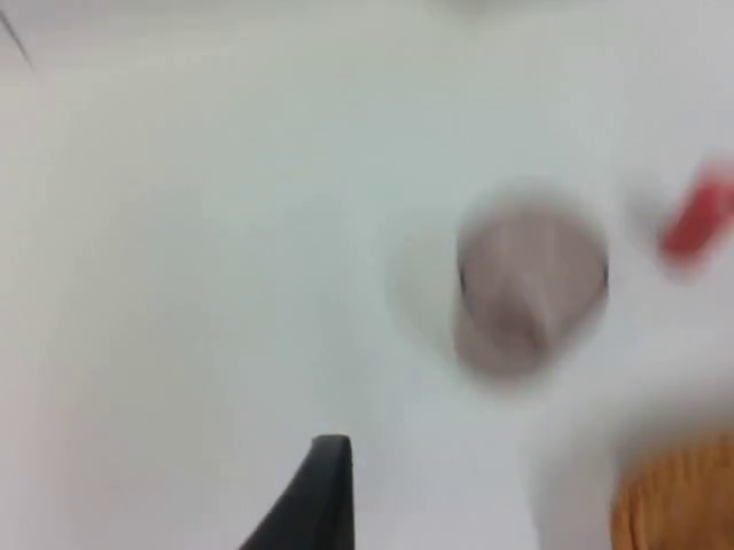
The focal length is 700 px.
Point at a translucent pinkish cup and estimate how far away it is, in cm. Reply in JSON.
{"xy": [530, 288], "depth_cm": 35.9}
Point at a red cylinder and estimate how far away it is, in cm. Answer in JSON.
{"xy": [700, 211], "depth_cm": 39.8}
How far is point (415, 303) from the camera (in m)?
0.434
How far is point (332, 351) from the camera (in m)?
0.424
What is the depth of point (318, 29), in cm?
50.2
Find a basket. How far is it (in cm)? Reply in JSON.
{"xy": [679, 507], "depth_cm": 35.3}
